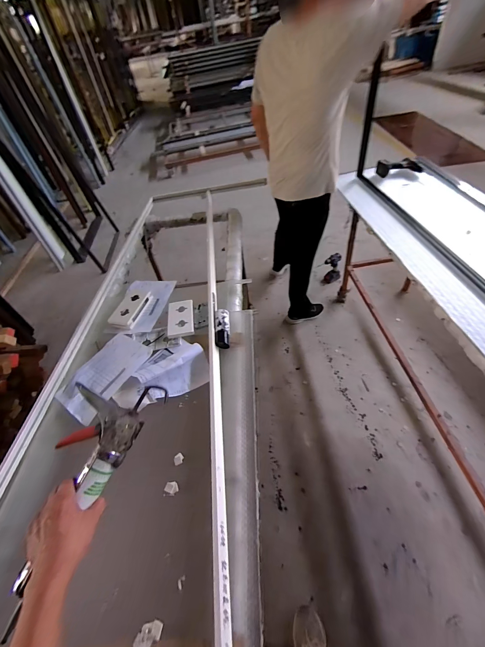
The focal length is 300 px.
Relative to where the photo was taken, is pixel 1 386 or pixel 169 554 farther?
pixel 1 386

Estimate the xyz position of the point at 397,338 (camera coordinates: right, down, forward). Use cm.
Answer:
(108.3, 10.6, 206.7)

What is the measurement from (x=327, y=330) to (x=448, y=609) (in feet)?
4.634

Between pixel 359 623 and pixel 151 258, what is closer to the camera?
pixel 359 623

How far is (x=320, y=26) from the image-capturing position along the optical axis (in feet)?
3.325

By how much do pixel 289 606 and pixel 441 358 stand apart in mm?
1568

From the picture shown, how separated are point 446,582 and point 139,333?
1525 mm

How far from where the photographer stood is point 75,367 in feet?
3.521

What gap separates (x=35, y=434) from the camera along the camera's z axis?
2.897ft

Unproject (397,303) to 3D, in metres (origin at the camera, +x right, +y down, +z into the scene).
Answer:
(1.143, -0.144, 2.180)

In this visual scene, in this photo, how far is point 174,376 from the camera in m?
0.960

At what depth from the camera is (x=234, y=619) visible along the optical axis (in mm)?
565

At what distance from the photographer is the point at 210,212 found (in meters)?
1.629

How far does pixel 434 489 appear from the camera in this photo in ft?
4.426

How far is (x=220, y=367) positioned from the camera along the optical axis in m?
0.929

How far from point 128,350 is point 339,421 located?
3.874 ft

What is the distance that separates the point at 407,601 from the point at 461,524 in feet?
1.283

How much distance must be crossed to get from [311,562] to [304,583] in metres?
0.079

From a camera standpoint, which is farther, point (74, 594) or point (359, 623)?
point (359, 623)

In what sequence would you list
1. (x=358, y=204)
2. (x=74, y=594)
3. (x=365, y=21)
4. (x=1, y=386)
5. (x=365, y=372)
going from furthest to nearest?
(x=365, y=372), (x=358, y=204), (x=1, y=386), (x=365, y=21), (x=74, y=594)

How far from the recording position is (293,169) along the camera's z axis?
1493 millimetres

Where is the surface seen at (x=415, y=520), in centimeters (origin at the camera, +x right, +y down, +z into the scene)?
(75.3, 85.8, 128.7)

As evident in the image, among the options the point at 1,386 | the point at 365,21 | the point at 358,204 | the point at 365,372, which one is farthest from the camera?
the point at 365,372
